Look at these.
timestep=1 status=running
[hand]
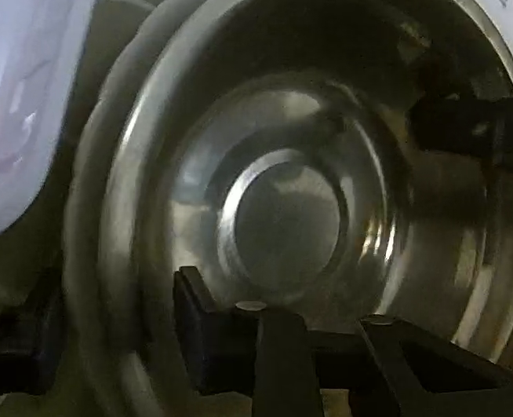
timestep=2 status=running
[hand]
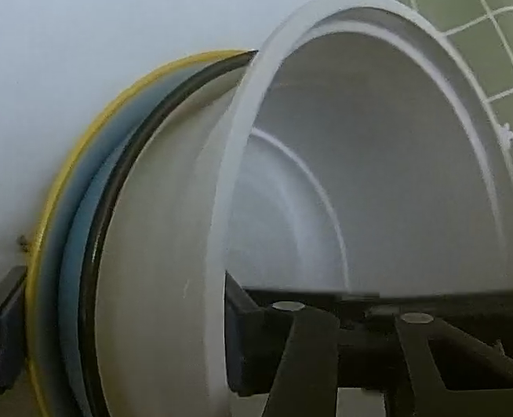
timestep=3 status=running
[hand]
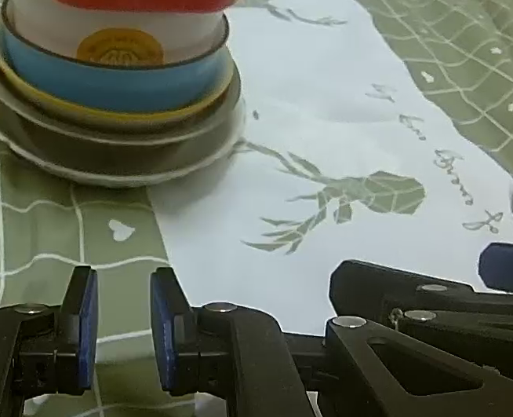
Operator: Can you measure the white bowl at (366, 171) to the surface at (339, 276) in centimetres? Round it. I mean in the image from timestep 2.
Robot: approx. 4 centimeters
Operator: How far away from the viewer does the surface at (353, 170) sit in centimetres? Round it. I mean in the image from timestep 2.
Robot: approx. 20 centimeters
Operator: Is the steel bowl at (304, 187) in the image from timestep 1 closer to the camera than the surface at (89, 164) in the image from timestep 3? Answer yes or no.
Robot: yes
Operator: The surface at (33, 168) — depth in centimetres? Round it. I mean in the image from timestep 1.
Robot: approx. 13 centimeters
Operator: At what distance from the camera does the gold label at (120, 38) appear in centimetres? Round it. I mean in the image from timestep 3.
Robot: approx. 29 centimeters
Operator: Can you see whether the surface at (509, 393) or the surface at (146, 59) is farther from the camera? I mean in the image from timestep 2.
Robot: the surface at (146, 59)
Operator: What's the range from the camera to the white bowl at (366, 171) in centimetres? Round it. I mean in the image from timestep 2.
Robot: approx. 20 centimeters
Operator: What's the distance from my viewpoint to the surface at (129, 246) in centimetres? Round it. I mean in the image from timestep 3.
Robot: approx. 32 centimeters
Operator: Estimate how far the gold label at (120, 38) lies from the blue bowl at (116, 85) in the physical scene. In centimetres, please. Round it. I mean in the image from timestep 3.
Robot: approx. 3 centimeters
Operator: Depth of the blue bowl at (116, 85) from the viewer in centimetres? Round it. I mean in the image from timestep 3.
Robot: approx. 30 centimeters
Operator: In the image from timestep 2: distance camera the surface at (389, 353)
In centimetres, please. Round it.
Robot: approx. 10 centimeters
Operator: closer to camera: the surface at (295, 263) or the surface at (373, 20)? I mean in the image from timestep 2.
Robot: the surface at (373, 20)
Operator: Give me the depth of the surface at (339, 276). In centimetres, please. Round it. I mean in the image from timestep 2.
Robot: approx. 21 centimeters
